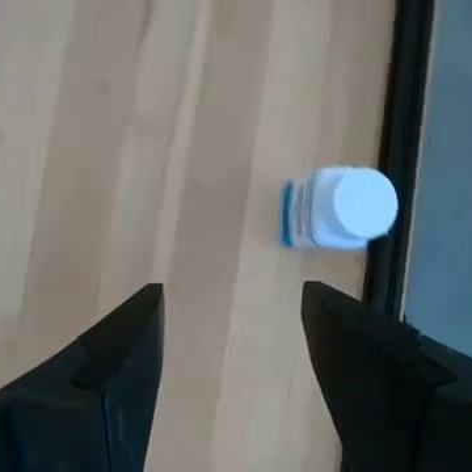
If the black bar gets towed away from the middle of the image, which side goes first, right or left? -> Right
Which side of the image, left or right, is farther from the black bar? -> Left
